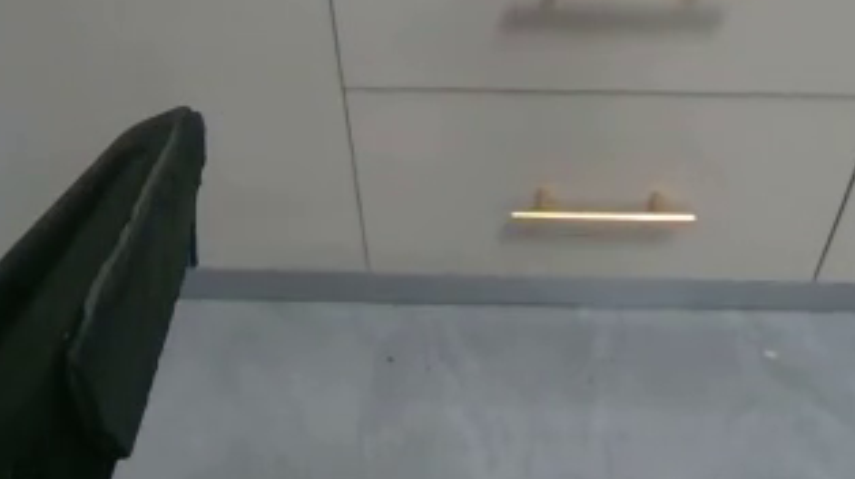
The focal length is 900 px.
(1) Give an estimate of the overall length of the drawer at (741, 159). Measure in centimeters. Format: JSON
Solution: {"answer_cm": 38.0}
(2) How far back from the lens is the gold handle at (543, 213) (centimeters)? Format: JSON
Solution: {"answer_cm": 68.6}
